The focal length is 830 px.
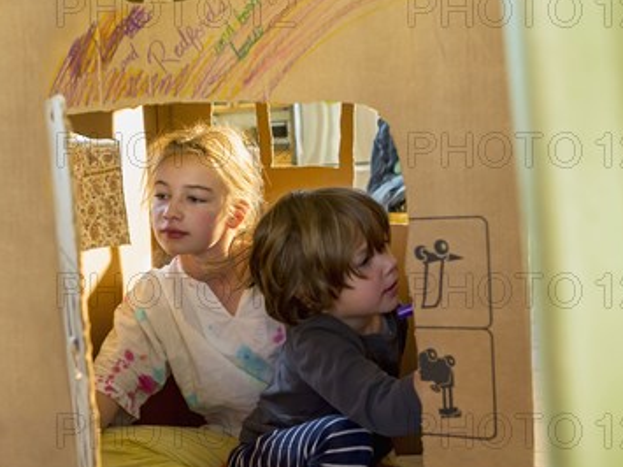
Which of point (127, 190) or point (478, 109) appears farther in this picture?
point (127, 190)

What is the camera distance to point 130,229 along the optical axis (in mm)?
1403

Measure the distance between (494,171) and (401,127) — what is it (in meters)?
0.08

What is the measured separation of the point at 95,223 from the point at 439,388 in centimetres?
81

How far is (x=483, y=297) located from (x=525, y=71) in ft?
0.58

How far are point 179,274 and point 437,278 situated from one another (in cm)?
71

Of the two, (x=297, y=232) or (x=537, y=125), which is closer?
(x=537, y=125)

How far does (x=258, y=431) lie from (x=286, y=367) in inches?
4.4

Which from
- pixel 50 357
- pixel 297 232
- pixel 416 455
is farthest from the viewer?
pixel 416 455

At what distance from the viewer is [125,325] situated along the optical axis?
1.26 meters

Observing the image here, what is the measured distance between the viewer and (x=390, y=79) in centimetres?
66

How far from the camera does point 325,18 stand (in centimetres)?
67

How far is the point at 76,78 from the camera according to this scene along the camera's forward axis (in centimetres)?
74

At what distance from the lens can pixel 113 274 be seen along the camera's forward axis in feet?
4.55

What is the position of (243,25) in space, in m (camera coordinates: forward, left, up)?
(0.69, 0.06, 0.18)

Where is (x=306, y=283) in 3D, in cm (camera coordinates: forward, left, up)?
(109, 1, -7)

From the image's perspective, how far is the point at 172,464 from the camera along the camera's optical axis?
3.80 feet

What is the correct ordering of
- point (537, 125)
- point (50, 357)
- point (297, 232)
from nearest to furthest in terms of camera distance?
point (537, 125)
point (50, 357)
point (297, 232)

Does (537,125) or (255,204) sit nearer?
(537,125)

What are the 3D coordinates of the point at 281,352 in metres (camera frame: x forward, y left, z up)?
(1.19, 0.04, -0.17)

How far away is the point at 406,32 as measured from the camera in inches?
25.8

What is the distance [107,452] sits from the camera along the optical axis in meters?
1.13

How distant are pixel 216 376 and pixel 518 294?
0.72m
